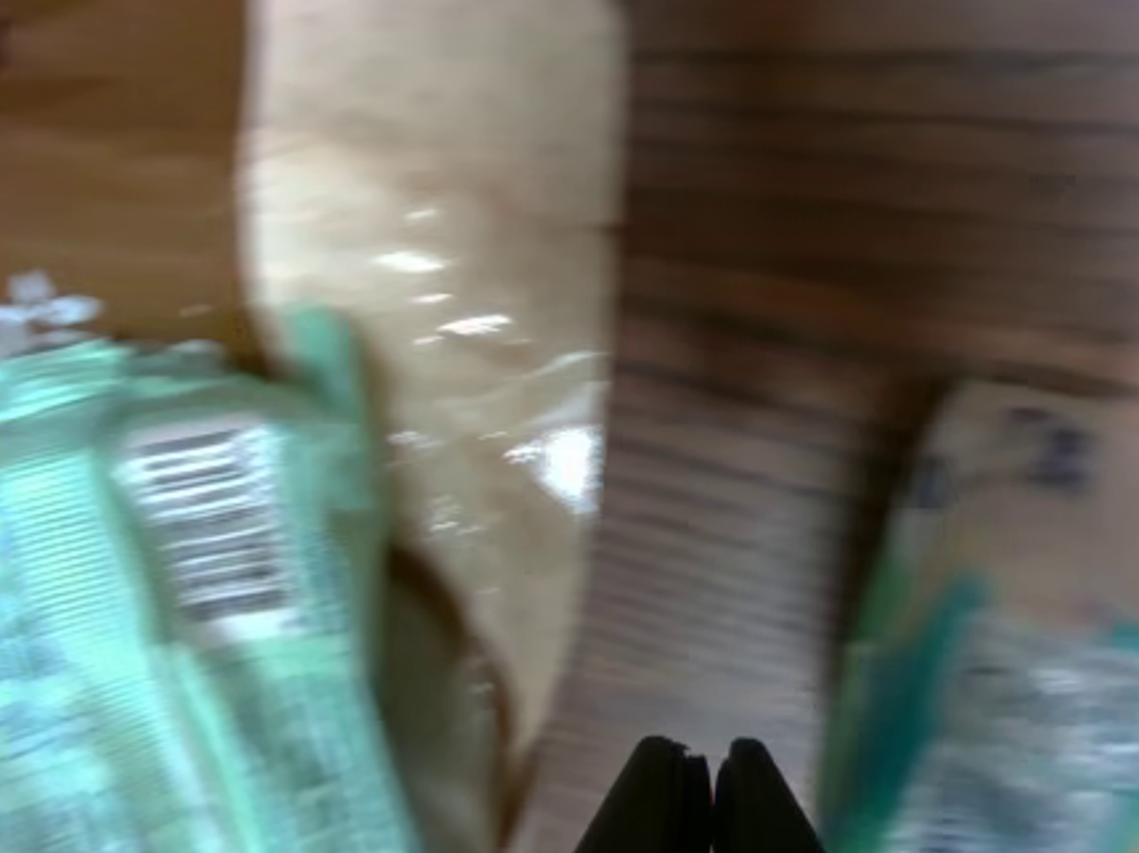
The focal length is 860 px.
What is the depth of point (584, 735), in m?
0.15
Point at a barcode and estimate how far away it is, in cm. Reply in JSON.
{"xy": [202, 475], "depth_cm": 10.2}
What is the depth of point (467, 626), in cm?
13.3
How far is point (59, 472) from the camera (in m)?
0.10
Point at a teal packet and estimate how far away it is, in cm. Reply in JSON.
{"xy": [1034, 716], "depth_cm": 7.1}
